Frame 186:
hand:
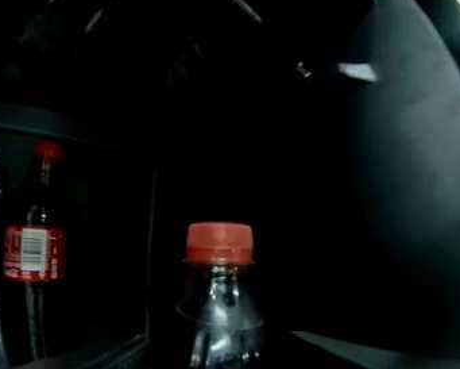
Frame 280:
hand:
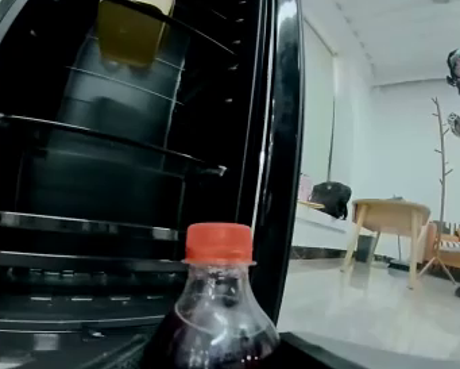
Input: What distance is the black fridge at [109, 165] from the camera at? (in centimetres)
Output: 33.2
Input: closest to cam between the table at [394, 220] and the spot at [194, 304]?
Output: spot at [194, 304]
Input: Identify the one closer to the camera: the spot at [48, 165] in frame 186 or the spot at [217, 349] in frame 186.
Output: spot at [217, 349] in frame 186
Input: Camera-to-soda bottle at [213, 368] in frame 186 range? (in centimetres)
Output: 5.3
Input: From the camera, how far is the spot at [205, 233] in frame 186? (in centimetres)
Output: 8.4
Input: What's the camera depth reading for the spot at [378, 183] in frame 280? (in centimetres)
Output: 272.8
